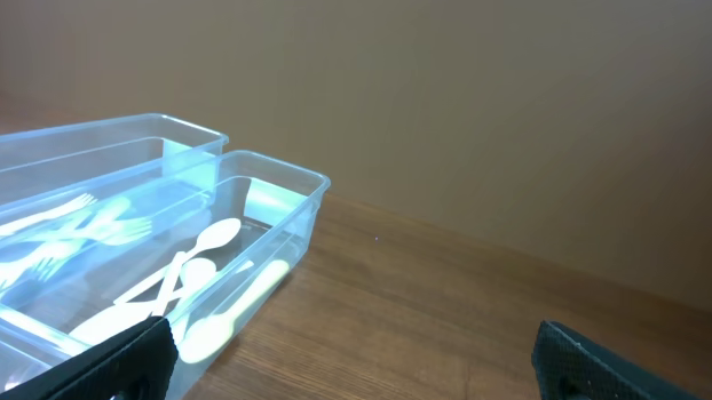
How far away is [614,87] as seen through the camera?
0.495m

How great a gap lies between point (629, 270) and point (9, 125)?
3.350 feet

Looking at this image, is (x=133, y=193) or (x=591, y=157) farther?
(x=591, y=157)

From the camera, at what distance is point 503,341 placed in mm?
401

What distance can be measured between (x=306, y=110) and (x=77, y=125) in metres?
0.309

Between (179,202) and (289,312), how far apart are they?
0.191m

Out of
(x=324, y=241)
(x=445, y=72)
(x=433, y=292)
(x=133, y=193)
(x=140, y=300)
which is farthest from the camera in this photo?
(x=445, y=72)

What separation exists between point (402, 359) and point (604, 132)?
42.7cm

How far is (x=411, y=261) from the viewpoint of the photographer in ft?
1.665

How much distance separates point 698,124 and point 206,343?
638 millimetres

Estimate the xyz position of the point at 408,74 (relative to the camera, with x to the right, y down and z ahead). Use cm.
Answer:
(7.7, -18.5, 55.0)

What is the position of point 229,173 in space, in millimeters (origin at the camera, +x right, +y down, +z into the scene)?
(-159, -34, 466)

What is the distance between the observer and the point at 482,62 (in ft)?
1.705

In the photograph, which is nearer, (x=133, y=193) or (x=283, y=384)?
(x=283, y=384)

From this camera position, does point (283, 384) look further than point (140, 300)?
No

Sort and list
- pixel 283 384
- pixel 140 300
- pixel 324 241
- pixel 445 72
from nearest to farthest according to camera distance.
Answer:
pixel 283 384
pixel 140 300
pixel 324 241
pixel 445 72

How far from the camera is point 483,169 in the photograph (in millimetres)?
577

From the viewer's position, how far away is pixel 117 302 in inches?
12.80

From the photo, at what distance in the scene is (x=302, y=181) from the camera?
1.490 ft

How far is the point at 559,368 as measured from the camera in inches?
3.32

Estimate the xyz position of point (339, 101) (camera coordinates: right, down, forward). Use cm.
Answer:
(-2.6, -15.7, 59.0)

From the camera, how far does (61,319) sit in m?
0.298

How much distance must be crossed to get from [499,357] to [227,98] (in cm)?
55.9
